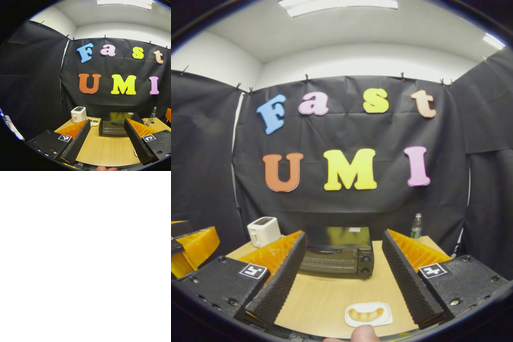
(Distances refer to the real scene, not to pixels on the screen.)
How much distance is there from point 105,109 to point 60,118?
0.672 meters

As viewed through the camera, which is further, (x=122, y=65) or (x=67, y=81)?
(x=67, y=81)

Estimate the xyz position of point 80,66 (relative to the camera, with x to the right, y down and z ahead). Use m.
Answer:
(-0.084, -0.288, 1.013)

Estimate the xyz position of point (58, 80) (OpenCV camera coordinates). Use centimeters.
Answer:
(-37.3, -8.2, 100.0)

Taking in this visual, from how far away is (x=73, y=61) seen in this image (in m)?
1.031

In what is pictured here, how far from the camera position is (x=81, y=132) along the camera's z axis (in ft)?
0.312

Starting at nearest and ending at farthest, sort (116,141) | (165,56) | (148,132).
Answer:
(148,132), (116,141), (165,56)

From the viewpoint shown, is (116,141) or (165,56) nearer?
(116,141)

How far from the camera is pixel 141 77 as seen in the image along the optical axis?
0.768 metres

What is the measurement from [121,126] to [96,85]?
623 mm

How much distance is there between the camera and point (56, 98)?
966 millimetres

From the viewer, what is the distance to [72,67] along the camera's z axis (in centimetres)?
102.3

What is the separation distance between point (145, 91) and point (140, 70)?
317 mm

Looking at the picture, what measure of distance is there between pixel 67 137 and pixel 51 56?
1.009 metres

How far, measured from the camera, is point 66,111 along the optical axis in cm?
103.6

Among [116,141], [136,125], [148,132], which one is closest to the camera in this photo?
[148,132]

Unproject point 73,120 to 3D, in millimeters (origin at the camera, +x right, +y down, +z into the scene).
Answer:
(-137, 375, 677)

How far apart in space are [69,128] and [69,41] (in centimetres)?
135.6

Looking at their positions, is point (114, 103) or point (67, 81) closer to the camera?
point (114, 103)

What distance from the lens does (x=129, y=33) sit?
84.4 centimetres

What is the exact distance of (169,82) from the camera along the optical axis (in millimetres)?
527

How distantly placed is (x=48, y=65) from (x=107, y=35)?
3.286 ft

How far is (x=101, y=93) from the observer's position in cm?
90.1
